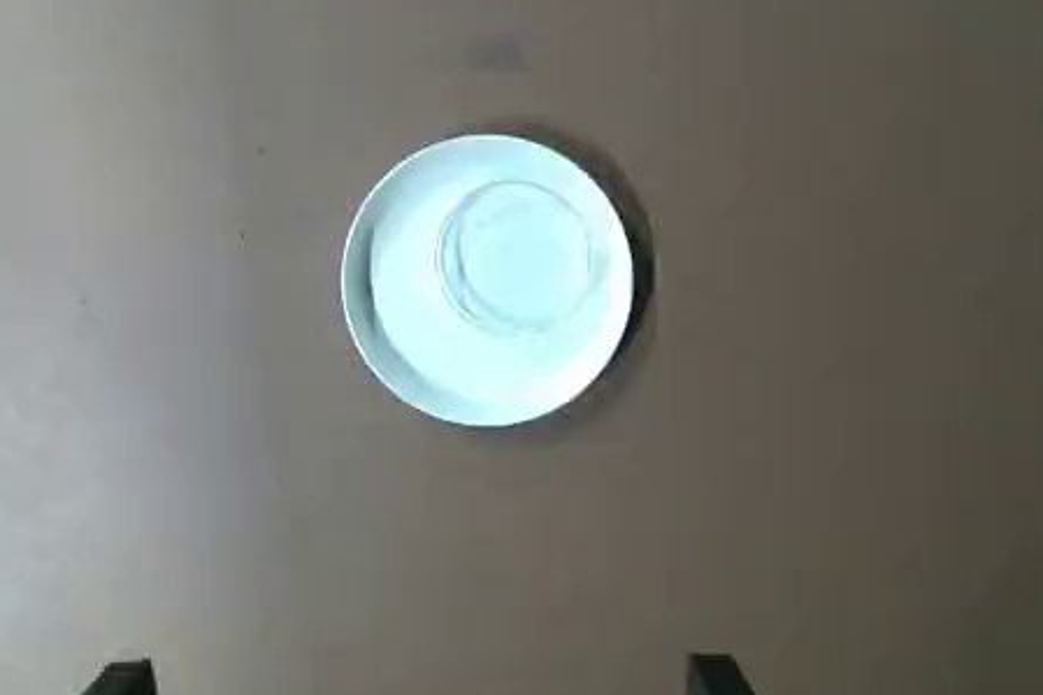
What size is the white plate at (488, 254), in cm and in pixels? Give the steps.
Real size ≈ 18.5 cm
Edges: (342, 280), (633, 280)
Apparent size = 633 - 342 = 291 px
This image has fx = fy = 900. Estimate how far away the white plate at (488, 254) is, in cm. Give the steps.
Depth = focal length * real size / apparent size = 900 * 18.5 / 291 = 57.2 cm
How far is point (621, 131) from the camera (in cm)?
57.1
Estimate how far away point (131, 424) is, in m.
0.60
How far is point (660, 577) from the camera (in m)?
0.61
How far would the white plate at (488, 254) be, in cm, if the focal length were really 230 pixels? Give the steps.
Depth = focal length * real size / apparent size = 230 * 18.5 / 291 = 14.6 cm
